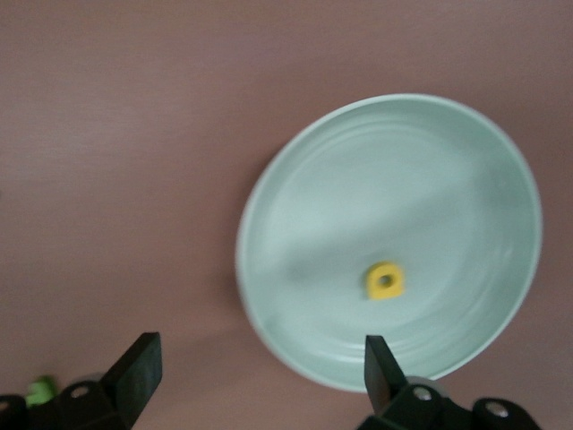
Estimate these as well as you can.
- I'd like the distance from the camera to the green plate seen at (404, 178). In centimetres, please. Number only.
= 23.2
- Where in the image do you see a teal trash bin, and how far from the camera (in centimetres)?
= not in frame
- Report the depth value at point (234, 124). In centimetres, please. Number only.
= 21.9
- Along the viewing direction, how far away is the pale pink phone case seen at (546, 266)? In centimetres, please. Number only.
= not in the image
